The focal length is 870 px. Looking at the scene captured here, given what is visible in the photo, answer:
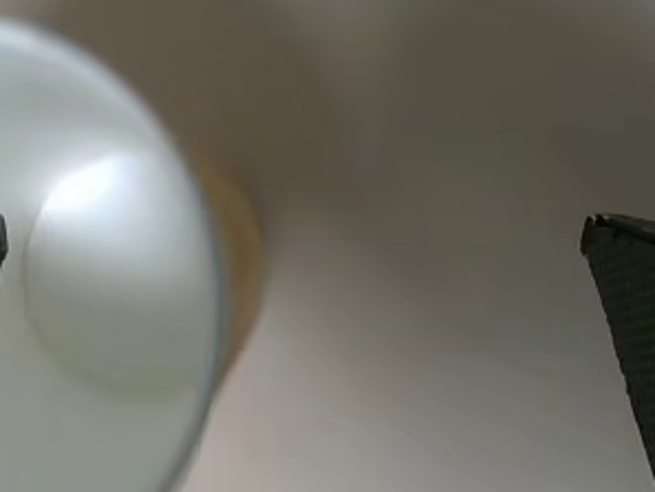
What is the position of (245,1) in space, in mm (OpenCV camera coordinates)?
(-18, -54, 189)

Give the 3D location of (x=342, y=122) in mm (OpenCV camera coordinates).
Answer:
(3, -26, 185)

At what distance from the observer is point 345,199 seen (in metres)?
0.18

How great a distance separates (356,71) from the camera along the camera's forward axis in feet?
0.61

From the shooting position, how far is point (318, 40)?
186 millimetres

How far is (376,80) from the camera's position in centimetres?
18.5

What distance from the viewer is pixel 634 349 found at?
103 mm

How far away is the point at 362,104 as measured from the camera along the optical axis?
185 millimetres

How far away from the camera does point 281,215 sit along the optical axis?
0.605ft

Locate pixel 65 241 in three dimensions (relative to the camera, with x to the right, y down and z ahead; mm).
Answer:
(-58, -1, 188)

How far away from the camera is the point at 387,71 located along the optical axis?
18.5 cm

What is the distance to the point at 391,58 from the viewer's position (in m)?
0.18
